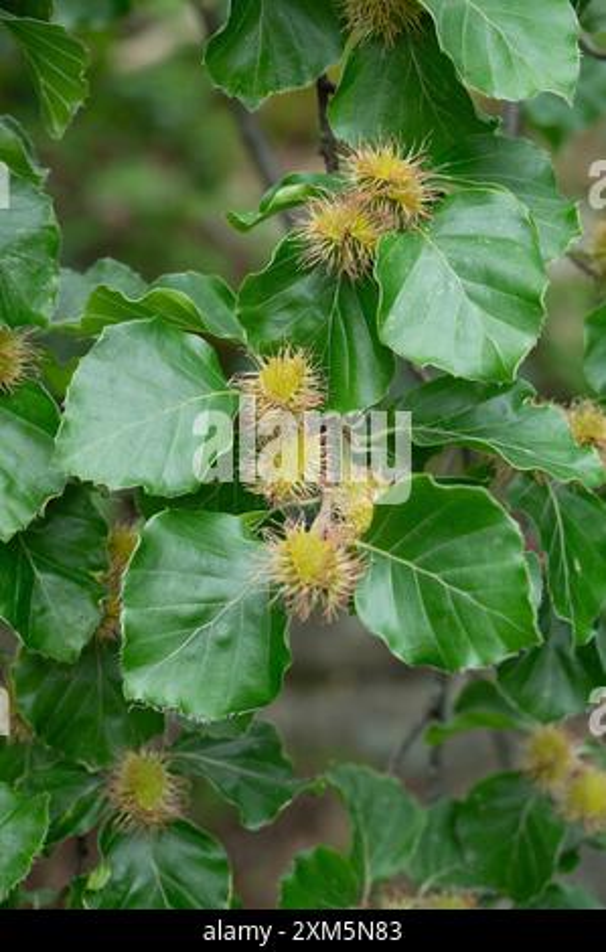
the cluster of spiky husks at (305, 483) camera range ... 62.7 cm
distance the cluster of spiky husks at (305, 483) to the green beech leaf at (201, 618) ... 4.6 cm
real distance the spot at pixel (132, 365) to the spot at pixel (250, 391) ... 3.5 cm
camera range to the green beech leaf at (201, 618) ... 62.0 cm
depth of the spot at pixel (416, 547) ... 61.4 cm
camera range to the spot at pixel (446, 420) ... 66.6 cm
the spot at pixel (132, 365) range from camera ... 62.8 cm
